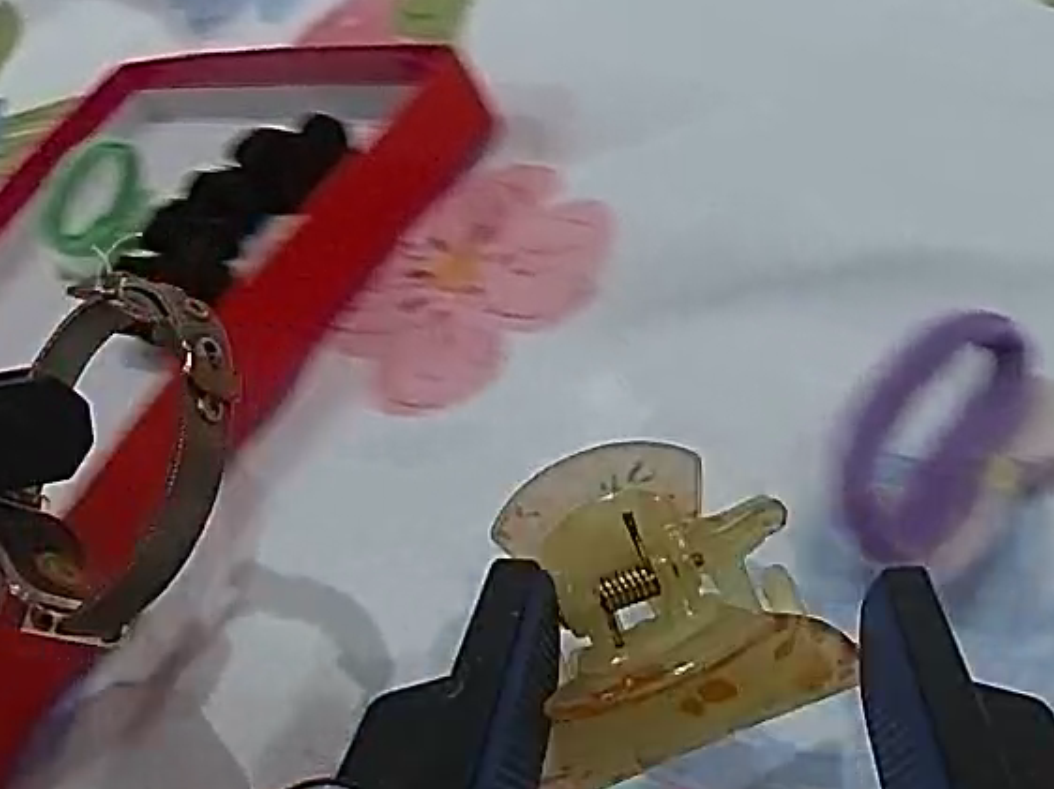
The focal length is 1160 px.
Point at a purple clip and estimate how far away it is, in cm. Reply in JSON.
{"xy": [910, 520], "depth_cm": 18.9}
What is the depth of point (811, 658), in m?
0.12
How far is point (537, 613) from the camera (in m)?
0.11
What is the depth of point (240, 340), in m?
0.26
